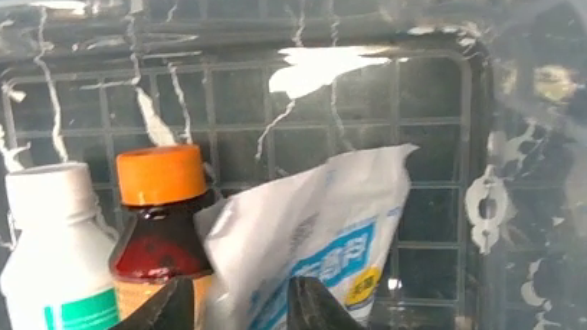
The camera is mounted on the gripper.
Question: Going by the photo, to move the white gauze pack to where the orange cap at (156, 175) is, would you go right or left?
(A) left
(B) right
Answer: (A) left

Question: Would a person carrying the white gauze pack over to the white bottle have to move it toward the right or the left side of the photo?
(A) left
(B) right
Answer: (A) left

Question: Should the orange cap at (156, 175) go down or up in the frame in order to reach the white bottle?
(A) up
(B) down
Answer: (B) down

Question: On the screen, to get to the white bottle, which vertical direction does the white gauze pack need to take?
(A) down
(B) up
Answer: (A) down

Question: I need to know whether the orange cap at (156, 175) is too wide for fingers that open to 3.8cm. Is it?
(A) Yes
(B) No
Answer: (B) No

